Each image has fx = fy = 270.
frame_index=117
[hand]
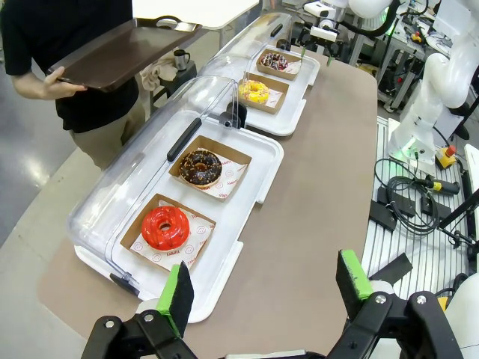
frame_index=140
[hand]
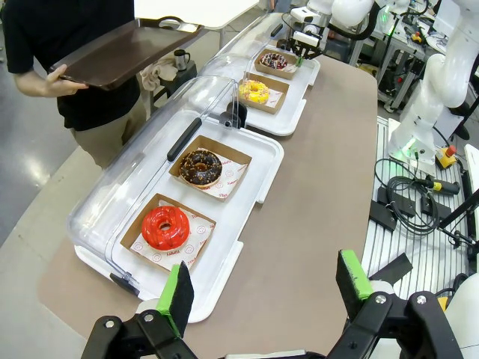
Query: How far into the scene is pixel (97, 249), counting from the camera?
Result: ~33.6 cm.
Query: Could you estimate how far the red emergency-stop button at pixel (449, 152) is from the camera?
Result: ~86.2 cm.
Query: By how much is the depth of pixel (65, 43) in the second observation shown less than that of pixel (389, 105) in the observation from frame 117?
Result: 183.9 cm.
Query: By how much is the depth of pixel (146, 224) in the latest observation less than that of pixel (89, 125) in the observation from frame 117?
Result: 31.7 cm.
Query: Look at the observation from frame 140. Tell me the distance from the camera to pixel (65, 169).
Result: ~161.5 cm.
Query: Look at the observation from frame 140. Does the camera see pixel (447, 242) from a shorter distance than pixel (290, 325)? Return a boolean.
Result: False
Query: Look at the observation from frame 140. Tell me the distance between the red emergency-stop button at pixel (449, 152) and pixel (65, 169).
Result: ~218.8 cm.
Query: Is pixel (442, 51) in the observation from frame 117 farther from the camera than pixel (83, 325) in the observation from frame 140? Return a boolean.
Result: True
